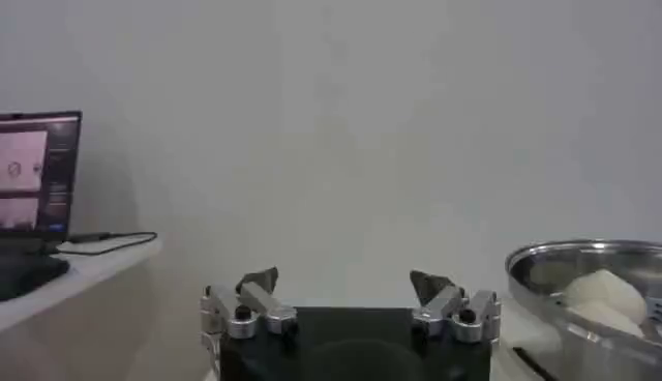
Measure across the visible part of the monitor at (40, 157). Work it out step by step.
Physical size ≈ 24.9 cm
Endpoints: (40, 114), (40, 238)
Apparent size = 238 − 114 = 124 px
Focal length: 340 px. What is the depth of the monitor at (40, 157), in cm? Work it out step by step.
Depth = focal length × physical size / apparent size = 340 × 24.9 / 124 = 68.3 cm
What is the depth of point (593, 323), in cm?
26.0
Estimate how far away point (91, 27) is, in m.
0.74
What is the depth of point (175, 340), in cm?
82.9
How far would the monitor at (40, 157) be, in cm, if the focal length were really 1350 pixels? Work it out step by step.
Depth = focal length × physical size / apparent size = 1350 × 24.9 / 124 = 271.1 cm
